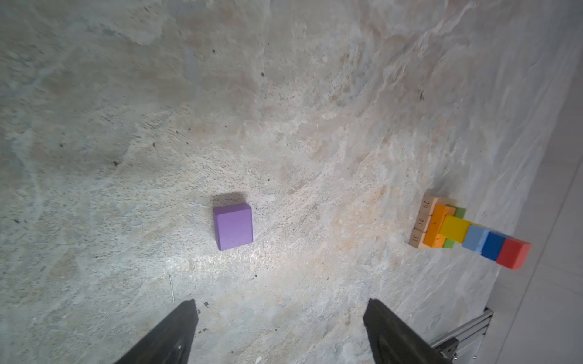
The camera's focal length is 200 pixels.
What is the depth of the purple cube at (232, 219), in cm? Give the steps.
Physical span ≈ 3.2 cm
Opposite edges: (230, 205), (237, 246)
Apparent span = √((237 − 230)² + (246 − 205)²) = 42 px
Distance = focal length × physical span / apparent span = 200 × 3.2 / 42 = 15.2 cm
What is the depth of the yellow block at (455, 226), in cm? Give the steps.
Physical span ≈ 2.8 cm
Opposite edges: (450, 238), (459, 218)
Apparent span = √((459 − 450)² + (238 − 218)²) = 22 px
Distance = focal length × physical span / apparent span = 200 × 2.8 / 22 = 25.5 cm
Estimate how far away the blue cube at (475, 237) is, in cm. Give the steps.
Physical span ≈ 3.0 cm
Opposite edges: (471, 249), (480, 226)
Apparent span = √((480 − 471)² + (249 − 226)²) = 25 px
Distance = focal length × physical span / apparent span = 200 × 3.0 / 25 = 24.0 cm
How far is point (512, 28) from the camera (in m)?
0.30
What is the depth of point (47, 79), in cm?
11.2
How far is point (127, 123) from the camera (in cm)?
13.1
